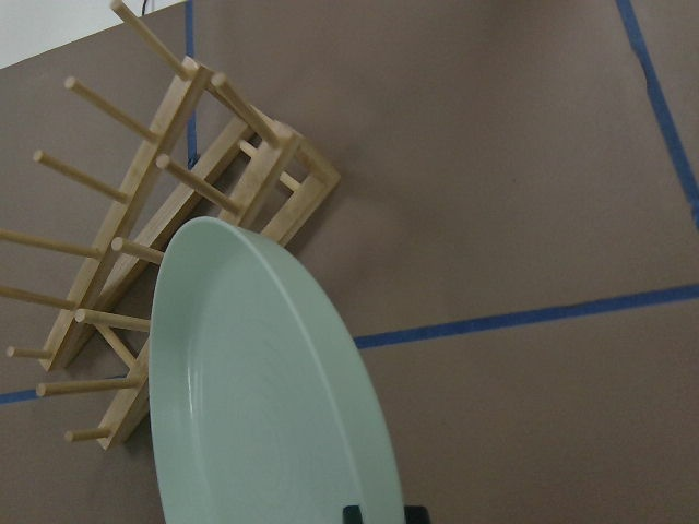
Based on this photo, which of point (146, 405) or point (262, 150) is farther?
point (146, 405)

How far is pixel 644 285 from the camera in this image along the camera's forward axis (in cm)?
34.4

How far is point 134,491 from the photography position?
0.43 m

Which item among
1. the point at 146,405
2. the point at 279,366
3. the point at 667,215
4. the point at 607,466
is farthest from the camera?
the point at 146,405

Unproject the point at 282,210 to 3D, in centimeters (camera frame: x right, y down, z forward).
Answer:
(-5.7, -4.6, 42.9)

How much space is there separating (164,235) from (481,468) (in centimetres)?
33.3

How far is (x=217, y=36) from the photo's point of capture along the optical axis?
0.52 m

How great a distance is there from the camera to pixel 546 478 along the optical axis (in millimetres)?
336

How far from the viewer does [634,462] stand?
1.057ft

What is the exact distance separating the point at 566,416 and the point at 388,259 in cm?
17.0

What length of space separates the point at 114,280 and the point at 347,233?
0.731 feet

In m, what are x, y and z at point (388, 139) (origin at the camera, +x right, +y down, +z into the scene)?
(0.033, -0.106, 0.431)

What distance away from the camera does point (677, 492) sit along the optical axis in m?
0.31

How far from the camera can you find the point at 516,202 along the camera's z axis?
385 mm

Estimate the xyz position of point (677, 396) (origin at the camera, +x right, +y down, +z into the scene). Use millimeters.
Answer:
(210, 85, 323)

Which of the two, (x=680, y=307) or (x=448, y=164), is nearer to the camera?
(x=680, y=307)

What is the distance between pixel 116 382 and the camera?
39.1 centimetres

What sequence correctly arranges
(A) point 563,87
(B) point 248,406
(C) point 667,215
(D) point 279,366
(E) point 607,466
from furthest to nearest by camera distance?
(A) point 563,87, (C) point 667,215, (E) point 607,466, (B) point 248,406, (D) point 279,366

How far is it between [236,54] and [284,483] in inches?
16.76

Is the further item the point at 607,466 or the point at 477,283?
the point at 477,283

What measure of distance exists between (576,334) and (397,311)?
12.8 centimetres

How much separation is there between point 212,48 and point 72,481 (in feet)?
1.43

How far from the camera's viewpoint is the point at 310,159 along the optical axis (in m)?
0.39
